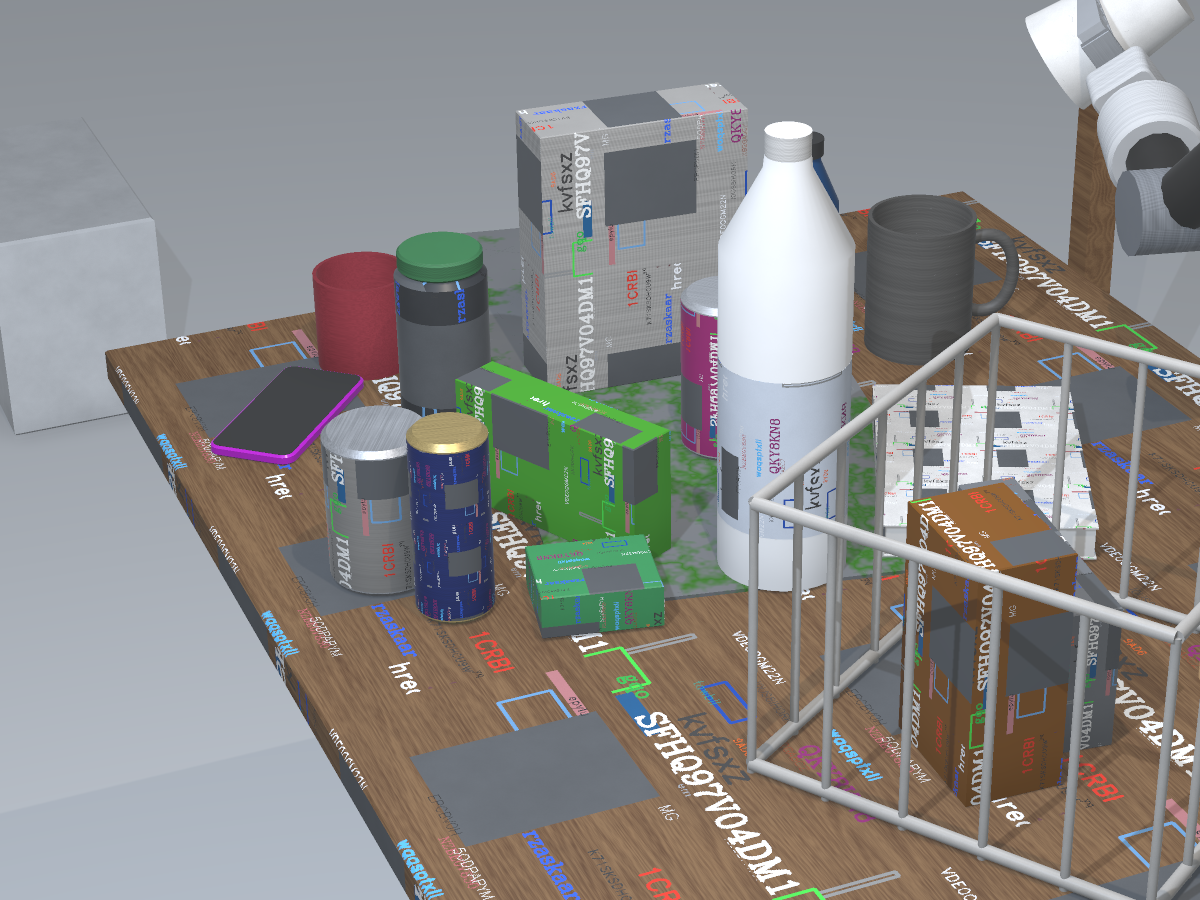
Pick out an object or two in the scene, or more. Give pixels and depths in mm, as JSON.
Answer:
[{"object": "cup", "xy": [1125, 27], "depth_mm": 2068}]

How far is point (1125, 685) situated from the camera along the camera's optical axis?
5.542 feet

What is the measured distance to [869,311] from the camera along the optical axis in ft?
6.903

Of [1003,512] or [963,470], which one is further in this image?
[963,470]

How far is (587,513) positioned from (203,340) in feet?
1.535

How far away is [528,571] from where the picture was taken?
1.785 metres

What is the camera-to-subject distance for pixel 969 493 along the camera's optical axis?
1583 millimetres

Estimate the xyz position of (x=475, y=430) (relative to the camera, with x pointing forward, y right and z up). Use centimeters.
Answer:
(172.1, -8.0, 1.3)

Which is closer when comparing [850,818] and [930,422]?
[850,818]

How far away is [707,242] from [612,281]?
0.079m

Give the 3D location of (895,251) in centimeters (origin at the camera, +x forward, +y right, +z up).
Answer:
(205.6, 22.6, 15.2)

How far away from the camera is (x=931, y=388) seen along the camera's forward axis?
1998mm

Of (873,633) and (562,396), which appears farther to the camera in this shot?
(562,396)

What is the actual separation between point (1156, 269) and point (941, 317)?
2186 mm

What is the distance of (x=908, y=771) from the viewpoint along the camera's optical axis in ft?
5.052

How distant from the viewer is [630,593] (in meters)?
1.740

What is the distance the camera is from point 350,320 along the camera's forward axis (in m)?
2.064

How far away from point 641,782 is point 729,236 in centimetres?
35.5
